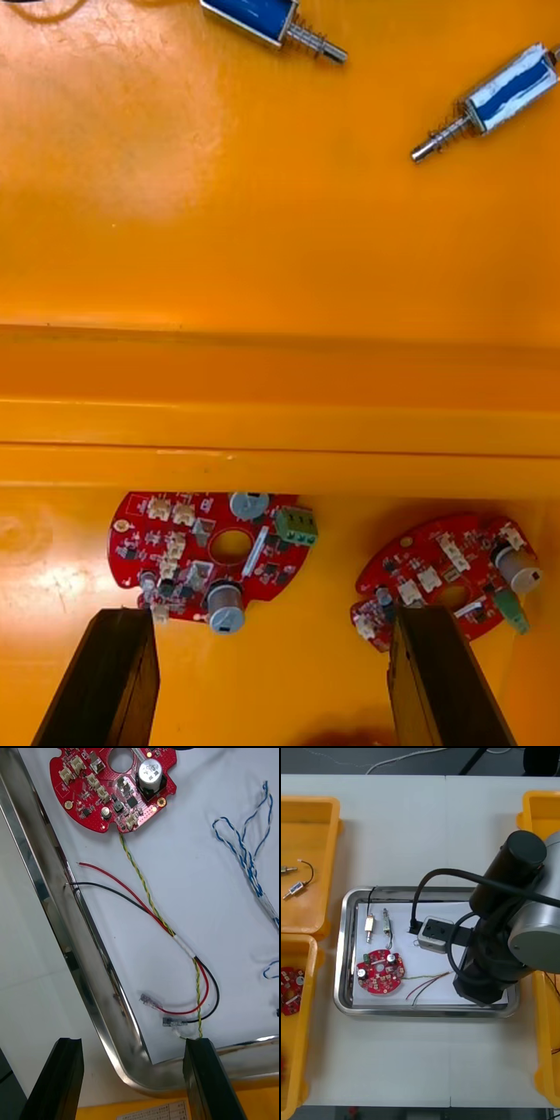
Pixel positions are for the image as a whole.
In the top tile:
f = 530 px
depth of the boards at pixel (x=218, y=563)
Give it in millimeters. It's roughly 245 millimeters from the lens.
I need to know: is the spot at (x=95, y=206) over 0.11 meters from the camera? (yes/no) yes
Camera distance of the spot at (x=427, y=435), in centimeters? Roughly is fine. That's 17 centimeters.
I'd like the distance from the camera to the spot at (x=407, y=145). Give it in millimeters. About 201 millimeters from the camera.
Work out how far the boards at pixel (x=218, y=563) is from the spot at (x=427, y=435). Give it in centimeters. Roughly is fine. 13 centimeters or so.
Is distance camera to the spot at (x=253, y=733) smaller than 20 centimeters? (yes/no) no
